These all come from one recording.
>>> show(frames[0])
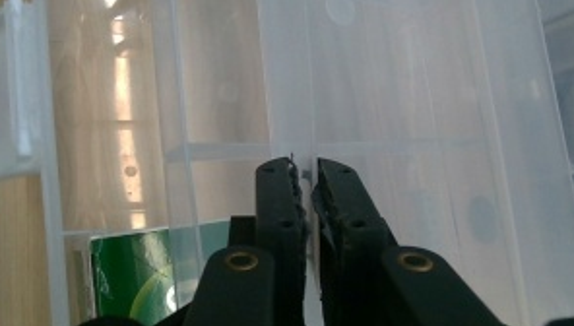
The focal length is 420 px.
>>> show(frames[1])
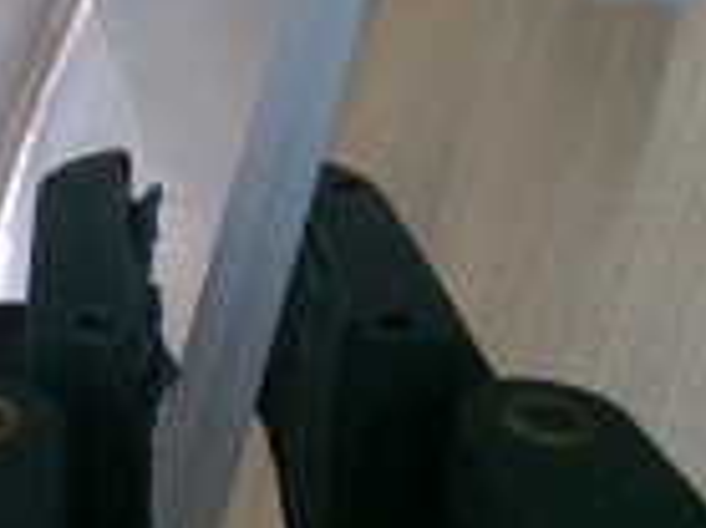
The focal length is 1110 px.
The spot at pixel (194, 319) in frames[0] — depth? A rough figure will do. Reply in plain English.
Maybe 6 centimeters.
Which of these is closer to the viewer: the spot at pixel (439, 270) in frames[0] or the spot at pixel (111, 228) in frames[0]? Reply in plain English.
The spot at pixel (439, 270) in frames[0] is closer to the camera.
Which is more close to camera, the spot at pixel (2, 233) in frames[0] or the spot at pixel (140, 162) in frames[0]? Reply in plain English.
That's the spot at pixel (2, 233) in frames[0].
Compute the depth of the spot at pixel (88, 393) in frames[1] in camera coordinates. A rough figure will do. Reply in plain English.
Depth: 8 centimeters.
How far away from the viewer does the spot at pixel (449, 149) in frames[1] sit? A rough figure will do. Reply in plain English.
The spot at pixel (449, 149) in frames[1] sits about 18 centimeters away.
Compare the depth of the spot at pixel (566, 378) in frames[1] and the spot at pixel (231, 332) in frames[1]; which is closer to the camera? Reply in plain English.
the spot at pixel (231, 332) in frames[1]
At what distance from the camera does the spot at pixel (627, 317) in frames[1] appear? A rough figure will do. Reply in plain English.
Looks like 18 centimeters.
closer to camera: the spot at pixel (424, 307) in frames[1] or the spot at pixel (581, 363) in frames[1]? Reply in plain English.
the spot at pixel (424, 307) in frames[1]
